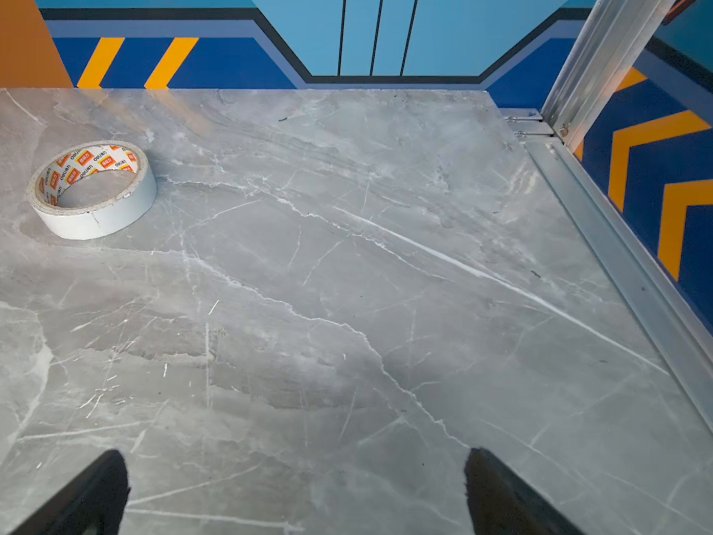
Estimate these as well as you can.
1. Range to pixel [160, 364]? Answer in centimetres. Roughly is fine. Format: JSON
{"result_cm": 19}
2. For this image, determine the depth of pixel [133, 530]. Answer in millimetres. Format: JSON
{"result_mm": 144}
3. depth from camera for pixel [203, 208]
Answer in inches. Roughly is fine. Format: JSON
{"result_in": 11}
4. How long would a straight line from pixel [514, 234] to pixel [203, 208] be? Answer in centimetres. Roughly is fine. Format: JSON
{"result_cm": 25}
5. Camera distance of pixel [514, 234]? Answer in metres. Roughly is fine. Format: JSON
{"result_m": 0.30}
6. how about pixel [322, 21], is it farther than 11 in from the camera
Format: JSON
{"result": true}
